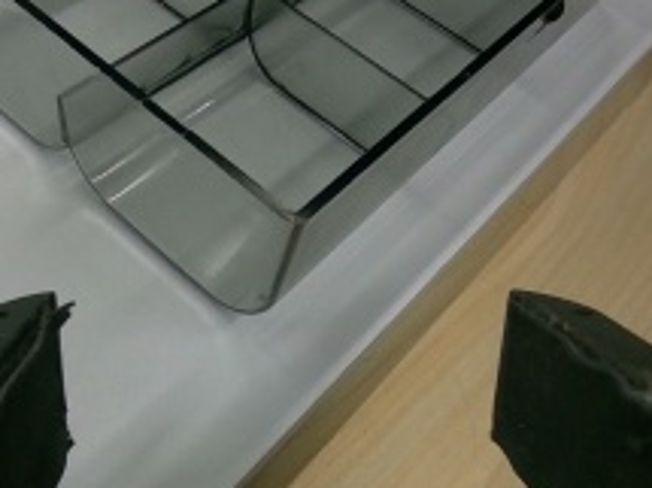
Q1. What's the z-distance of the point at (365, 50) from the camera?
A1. 20.1 cm.

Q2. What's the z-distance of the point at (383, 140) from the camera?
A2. 11.9 cm.

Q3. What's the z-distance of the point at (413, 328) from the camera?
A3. 16.8 cm.

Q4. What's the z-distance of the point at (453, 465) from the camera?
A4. 15.9 cm.

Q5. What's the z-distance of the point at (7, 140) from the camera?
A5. 15.6 cm.

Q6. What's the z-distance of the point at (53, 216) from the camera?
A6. 14.7 cm.

